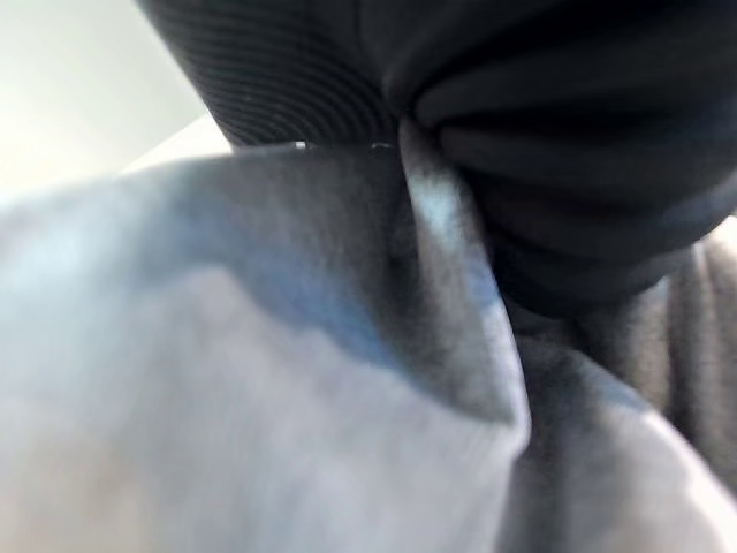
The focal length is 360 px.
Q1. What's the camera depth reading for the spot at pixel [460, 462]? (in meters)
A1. 0.066 m

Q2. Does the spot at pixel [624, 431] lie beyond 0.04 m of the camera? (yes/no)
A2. yes

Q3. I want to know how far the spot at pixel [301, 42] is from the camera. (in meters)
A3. 0.065 m

